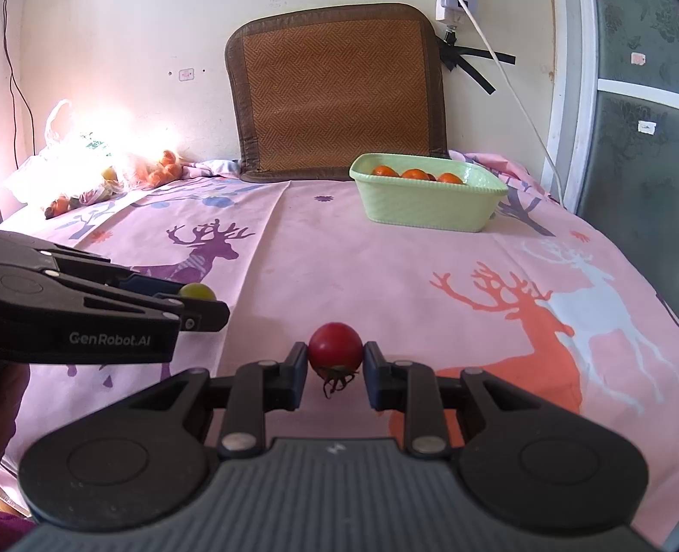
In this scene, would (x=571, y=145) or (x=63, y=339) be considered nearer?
(x=63, y=339)

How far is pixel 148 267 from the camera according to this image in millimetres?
249

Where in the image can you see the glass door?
[634,127]

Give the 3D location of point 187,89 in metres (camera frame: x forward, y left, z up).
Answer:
(0.498, 0.293, 0.362)

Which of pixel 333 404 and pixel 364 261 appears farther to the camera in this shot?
pixel 364 261

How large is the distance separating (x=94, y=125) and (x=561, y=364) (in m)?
0.791

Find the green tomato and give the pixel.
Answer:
[197, 291]

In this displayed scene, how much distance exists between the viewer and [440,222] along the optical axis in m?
0.315

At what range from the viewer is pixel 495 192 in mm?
279

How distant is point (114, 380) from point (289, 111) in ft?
1.683

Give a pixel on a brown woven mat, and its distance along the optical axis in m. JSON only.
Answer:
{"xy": [341, 90], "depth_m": 0.495}

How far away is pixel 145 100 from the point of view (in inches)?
19.64

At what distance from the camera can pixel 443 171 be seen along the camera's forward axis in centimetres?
42.3

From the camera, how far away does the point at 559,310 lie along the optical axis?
20.8 cm

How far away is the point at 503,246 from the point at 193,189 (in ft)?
1.473

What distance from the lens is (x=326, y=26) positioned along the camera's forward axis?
1.414 feet

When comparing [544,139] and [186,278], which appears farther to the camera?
[544,139]

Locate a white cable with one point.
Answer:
[516, 97]

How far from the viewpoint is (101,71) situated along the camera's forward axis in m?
0.445

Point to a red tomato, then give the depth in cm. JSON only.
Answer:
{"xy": [336, 349], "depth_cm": 13.0}

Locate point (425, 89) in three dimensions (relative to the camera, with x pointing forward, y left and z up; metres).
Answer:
(0.483, -0.153, 0.326)

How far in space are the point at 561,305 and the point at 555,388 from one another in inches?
3.49
